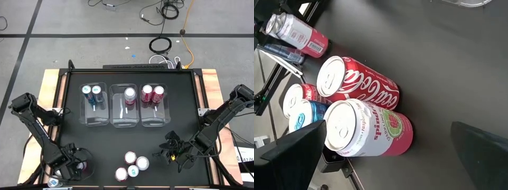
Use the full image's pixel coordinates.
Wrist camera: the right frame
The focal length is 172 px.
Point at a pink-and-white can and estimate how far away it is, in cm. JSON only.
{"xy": [369, 129], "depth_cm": 17.7}
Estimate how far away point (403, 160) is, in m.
0.26
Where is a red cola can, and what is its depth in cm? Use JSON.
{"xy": [361, 86], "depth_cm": 21.4}
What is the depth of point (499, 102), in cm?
20.0
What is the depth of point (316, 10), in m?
0.56
